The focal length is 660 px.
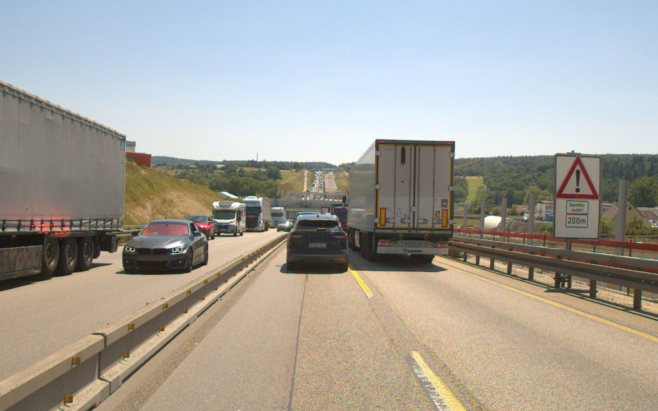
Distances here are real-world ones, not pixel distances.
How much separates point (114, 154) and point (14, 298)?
28.8 ft

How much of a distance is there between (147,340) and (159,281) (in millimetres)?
8552

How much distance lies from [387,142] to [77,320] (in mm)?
13284

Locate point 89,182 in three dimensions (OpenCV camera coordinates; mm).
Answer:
(-6493, -591, 18060)

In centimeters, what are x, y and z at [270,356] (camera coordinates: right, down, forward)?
(-65, 158, 727)

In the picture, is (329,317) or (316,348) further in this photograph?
(329,317)

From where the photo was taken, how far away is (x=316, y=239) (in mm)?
18357

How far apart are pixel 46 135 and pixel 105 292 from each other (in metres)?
4.22

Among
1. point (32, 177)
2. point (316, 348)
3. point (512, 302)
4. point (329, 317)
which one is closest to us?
point (316, 348)

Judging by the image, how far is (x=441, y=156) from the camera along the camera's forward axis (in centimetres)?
2137

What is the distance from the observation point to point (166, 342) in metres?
7.65

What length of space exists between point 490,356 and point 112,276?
12049 millimetres

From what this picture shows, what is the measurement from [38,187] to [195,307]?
21.5 feet

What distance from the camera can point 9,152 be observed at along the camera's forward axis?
1330cm

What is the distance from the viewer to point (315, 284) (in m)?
15.2

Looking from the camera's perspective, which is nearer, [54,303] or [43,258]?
[54,303]

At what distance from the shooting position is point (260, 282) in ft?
51.4

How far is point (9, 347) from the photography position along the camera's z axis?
7643 millimetres

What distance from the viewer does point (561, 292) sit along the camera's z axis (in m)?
14.7

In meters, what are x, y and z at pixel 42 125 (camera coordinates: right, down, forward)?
(-6.38, -1.69, 14.86)

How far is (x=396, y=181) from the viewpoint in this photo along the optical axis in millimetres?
21288

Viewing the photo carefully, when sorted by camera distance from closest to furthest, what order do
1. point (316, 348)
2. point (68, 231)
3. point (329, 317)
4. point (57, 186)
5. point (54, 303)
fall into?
point (316, 348)
point (329, 317)
point (54, 303)
point (57, 186)
point (68, 231)
